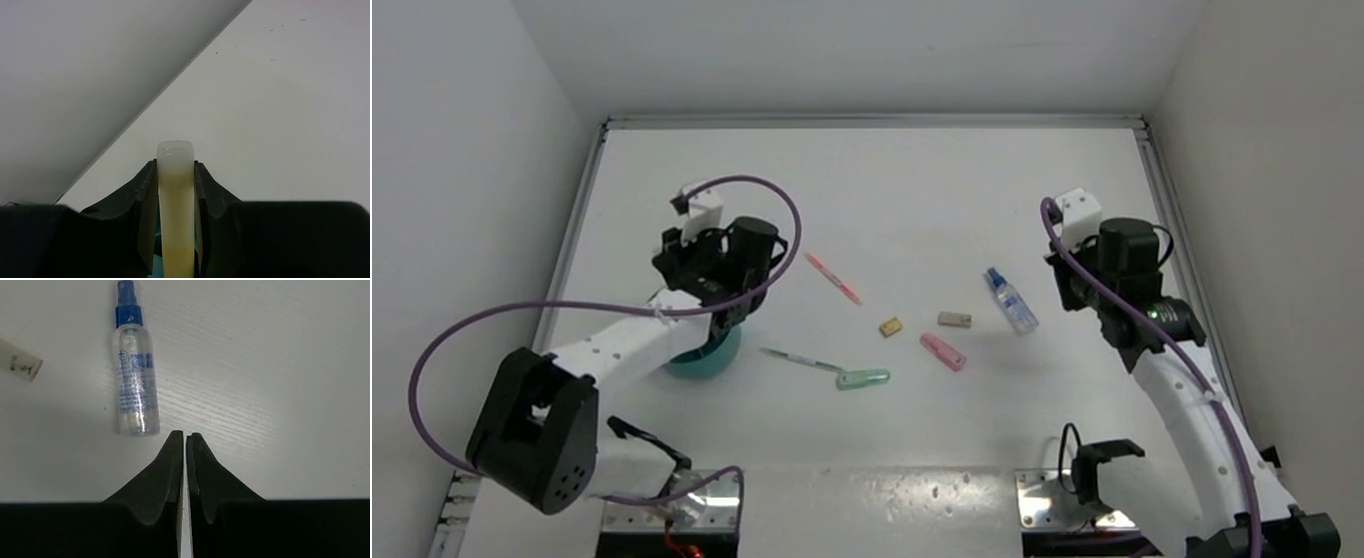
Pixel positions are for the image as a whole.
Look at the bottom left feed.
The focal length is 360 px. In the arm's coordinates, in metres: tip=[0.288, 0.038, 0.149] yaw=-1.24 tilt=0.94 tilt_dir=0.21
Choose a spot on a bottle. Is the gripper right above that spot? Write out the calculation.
Bottle: pixel (134, 369)
Spot straight below the gripper: (157, 427)
Gap right in the picture ~ -0.018 m
Gap up in the picture ~ 0.045 m
Picture right, in the arm's axes = (cos(yaw), sin(yaw)) = (cos(-1.24), sin(-1.24)) = (0.325, -0.946)
Picture up, in the arm's axes = (-sin(yaw), cos(yaw)) = (0.946, 0.325)
Move = gap right * picture right + gap up * picture up = -0.018 * (0.325, -0.946) + 0.045 * (0.946, 0.325) = (0.037, 0.032) m
New position = tip + move = (0.288, 0.038) + (0.037, 0.032) = (0.325, 0.070) m
Distance to move = sqrt(0.037**2 + 0.032**2) = 0.049 m
Lined up (within 0.02 m)? 0.049 >= 0.02, so no
